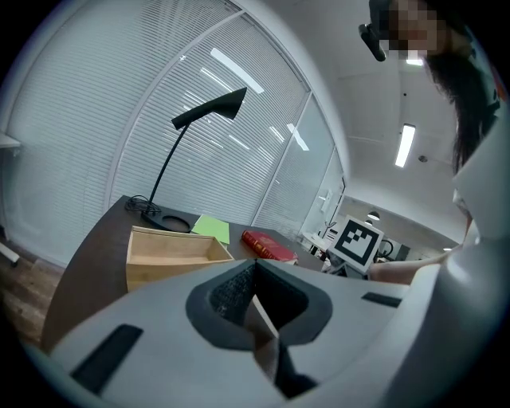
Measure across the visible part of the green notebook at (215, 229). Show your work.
Real size: about 15.7 cm
Endpoints: (196, 222), (228, 234)
Size in pixels = sqrt((228 - 196)^2 + (234 - 222)^2) = 34 px
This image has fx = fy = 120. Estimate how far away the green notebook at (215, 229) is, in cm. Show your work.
Distance = focal length * real size / size in pixels = 120 * 15.7 / 34 = 55.4 cm
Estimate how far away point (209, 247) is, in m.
0.35
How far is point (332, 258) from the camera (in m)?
0.17
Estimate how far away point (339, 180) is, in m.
2.53
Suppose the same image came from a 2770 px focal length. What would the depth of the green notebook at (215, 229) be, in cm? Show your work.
Distance = focal length * real size / size in pixels = 2770 * 15.7 / 34 = 1279.1 cm
